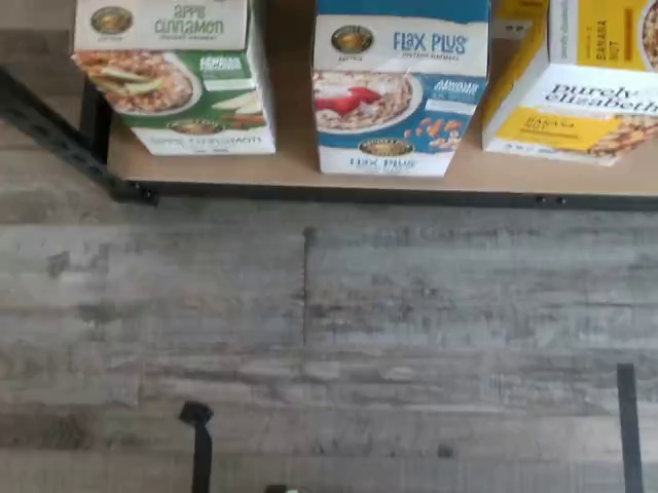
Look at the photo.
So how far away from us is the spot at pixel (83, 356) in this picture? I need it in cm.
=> 69.1 cm
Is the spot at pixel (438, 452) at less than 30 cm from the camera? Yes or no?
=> no
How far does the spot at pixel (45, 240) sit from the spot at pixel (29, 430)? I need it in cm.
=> 21.1 cm
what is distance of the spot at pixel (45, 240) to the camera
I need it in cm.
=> 71.2 cm
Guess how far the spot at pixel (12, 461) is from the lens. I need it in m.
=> 0.677 m
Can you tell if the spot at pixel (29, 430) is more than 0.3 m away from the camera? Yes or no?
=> yes
